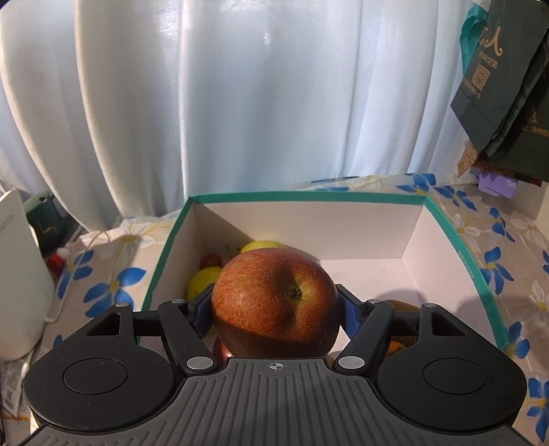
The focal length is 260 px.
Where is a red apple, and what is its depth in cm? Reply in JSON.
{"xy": [275, 305], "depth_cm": 9.8}
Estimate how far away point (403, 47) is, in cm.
34.6
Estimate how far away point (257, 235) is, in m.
0.312
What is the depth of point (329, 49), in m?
0.348
